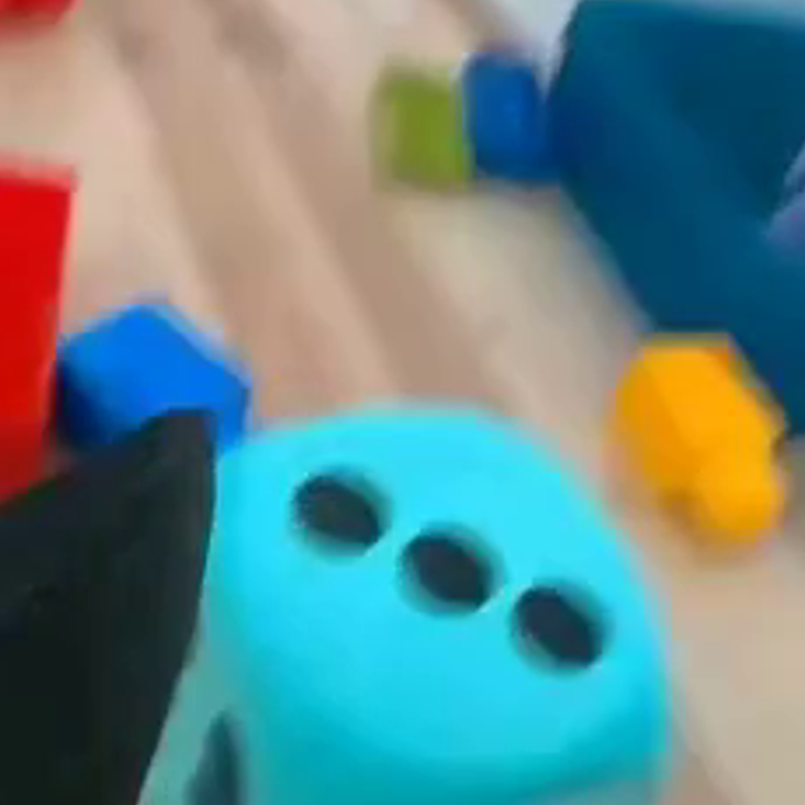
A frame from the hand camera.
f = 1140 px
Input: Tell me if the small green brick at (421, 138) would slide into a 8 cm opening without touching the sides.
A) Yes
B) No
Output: A)
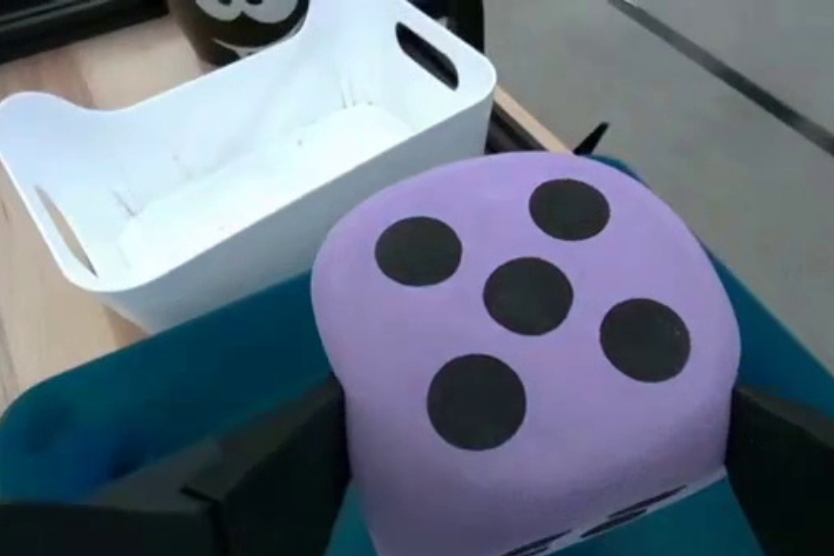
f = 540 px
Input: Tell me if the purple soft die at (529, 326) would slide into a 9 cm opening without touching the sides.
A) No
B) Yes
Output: B)
